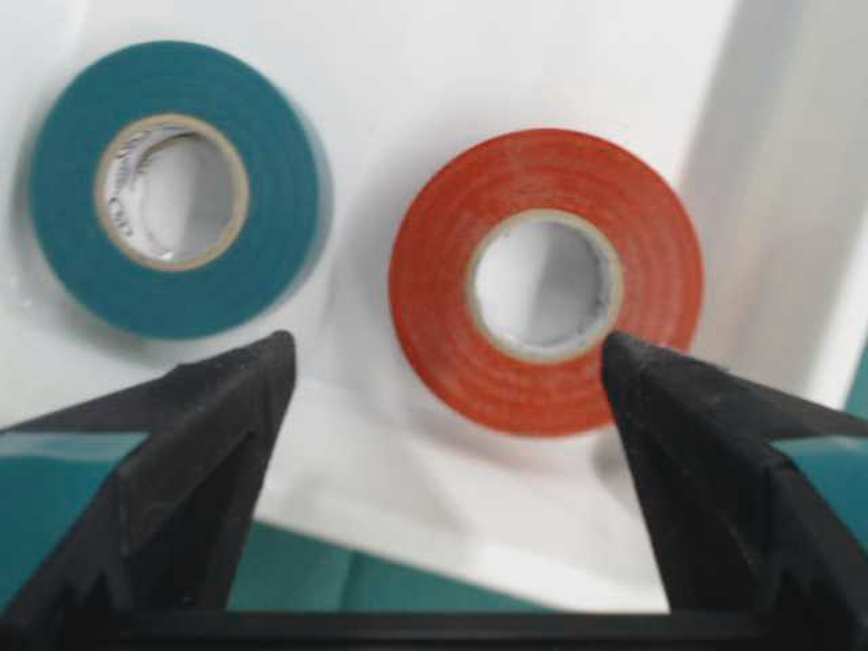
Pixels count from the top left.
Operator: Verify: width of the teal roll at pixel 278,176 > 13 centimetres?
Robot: no
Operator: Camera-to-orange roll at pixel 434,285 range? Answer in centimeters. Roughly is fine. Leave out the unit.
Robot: 20
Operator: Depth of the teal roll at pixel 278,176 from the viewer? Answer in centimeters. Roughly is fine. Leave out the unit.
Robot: 20
